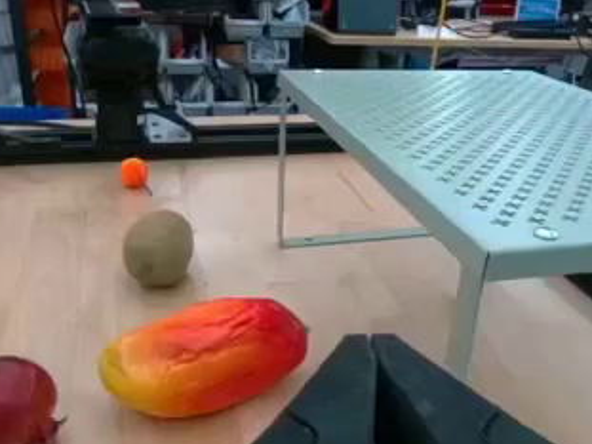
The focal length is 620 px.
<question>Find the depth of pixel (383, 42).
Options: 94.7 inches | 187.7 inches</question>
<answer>94.7 inches</answer>
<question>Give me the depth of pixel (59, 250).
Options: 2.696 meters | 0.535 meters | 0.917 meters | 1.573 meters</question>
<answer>0.535 meters</answer>
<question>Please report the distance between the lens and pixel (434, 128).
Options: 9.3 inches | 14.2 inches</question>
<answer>14.2 inches</answer>
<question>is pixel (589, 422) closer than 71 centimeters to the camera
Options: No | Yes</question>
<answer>Yes</answer>
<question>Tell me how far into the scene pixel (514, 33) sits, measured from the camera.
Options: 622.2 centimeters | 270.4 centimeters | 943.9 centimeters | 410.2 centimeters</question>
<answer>270.4 centimeters</answer>
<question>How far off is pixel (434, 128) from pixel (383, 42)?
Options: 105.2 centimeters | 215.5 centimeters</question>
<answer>215.5 centimeters</answer>
